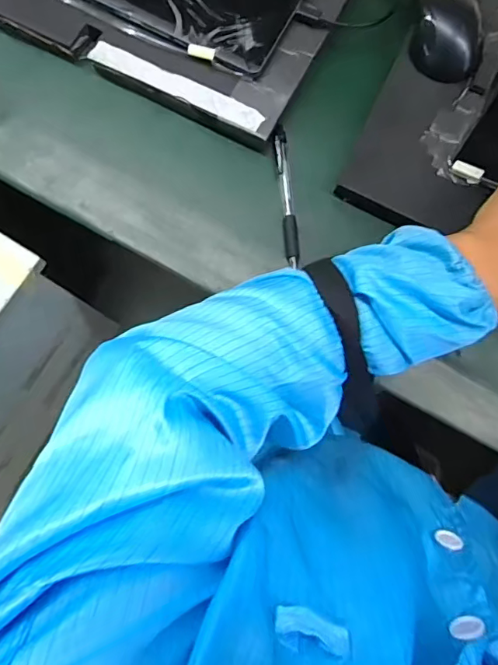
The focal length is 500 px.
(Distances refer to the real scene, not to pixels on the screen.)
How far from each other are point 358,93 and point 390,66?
0.037m

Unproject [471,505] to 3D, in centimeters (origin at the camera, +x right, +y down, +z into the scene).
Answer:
(23.1, 16.6, 58.9)

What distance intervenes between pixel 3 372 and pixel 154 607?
54.8cm

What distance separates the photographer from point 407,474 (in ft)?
1.562

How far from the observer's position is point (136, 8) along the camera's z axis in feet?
1.311

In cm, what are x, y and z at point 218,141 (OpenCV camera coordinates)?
(-2.8, -18.0, 43.6)

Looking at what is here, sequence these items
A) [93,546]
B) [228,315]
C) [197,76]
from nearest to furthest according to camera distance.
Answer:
[93,546] < [228,315] < [197,76]

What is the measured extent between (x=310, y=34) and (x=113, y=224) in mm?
255

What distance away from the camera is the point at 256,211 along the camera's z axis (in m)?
0.431

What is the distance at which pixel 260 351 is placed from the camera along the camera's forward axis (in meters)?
0.294

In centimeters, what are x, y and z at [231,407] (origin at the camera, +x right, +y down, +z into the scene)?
(-1.0, 3.6, 29.4)

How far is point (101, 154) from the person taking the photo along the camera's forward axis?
17.03 inches

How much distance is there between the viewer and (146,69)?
0.406 metres

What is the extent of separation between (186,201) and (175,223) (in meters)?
0.023

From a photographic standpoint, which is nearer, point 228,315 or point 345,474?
point 228,315

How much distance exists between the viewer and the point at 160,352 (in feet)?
0.883

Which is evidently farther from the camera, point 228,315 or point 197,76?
point 197,76

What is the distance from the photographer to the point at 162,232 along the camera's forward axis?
0.426m

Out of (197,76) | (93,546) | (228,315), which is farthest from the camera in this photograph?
(197,76)

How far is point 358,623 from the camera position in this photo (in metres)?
0.253

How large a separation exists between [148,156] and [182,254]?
0.336 ft

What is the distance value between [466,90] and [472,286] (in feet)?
0.730
